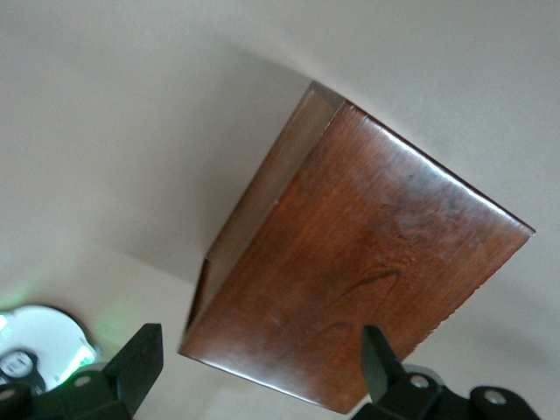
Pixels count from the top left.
Please estimate how far the wooden box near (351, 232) lies ahead of the gripper tips along its pointing axis.
187 mm

If you want to line up with the wooden box, is it a left or a right move?
Right

As viewed from the wrist camera, by how much is the wooden box above or below the gripper's line?
Up: 27 mm

